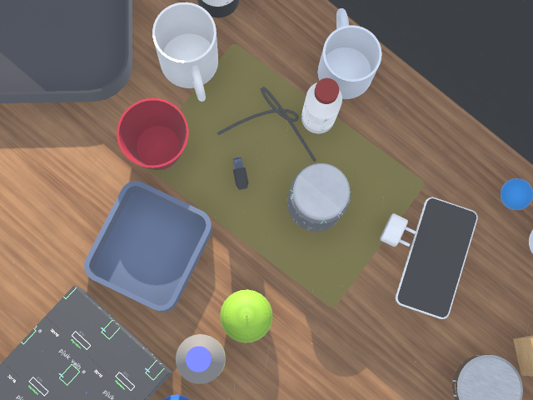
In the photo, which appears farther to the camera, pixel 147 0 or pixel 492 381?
pixel 147 0

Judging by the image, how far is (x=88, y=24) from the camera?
1.209 meters

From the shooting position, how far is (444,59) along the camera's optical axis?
1897mm

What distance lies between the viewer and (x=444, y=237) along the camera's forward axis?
116.5 centimetres

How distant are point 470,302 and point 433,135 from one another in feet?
0.769

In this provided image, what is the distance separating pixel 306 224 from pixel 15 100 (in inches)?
16.93

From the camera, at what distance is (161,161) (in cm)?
117.6

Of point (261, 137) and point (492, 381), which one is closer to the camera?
point (492, 381)

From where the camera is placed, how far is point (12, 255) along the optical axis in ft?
3.780

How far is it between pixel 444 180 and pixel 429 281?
14.2cm

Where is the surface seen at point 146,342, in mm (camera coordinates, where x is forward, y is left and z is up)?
(1137, 158, -187)

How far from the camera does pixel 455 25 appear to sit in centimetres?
173.6

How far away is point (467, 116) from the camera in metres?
1.204

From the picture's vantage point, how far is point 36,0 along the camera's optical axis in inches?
47.75

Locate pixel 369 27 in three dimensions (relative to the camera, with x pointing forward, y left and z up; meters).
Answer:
(2.036, -0.242, 0.407)

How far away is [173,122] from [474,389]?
0.523 m
